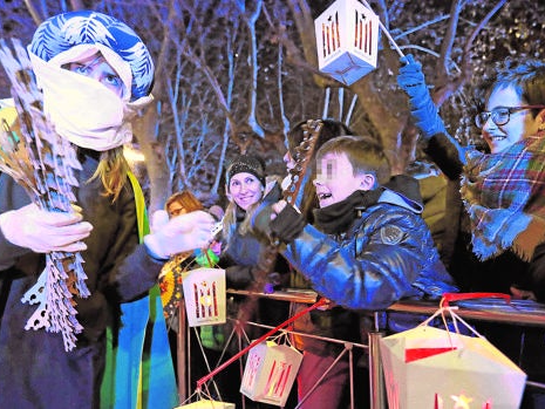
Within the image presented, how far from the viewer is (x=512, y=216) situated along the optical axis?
92.0 inches

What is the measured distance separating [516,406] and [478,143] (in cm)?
184

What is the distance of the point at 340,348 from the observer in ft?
7.39

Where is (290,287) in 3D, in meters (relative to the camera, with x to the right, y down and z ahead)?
(0.10, 0.48, 2.82)

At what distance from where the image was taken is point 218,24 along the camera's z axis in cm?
411

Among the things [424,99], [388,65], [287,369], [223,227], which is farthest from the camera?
[388,65]

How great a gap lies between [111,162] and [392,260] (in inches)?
43.3

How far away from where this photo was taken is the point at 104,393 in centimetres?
182

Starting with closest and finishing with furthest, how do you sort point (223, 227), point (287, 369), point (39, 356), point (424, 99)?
1. point (39, 356)
2. point (287, 369)
3. point (424, 99)
4. point (223, 227)

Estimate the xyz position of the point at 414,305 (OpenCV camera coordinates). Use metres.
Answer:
(0.50, 0.35, 1.75)

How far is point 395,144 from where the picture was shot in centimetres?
463

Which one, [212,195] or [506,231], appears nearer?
[506,231]

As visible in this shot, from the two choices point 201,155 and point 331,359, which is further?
point 201,155

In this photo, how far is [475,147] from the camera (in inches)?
107

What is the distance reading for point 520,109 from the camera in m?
2.28

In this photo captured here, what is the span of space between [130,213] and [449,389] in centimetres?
127

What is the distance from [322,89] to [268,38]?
0.83m

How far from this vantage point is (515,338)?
1.91 metres

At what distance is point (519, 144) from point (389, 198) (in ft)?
2.41

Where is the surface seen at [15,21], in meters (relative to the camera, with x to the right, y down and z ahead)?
(-1.46, -1.04, 2.75)

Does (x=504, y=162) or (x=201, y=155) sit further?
(x=201, y=155)

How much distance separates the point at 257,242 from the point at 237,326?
0.70 m

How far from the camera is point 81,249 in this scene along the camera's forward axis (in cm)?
156
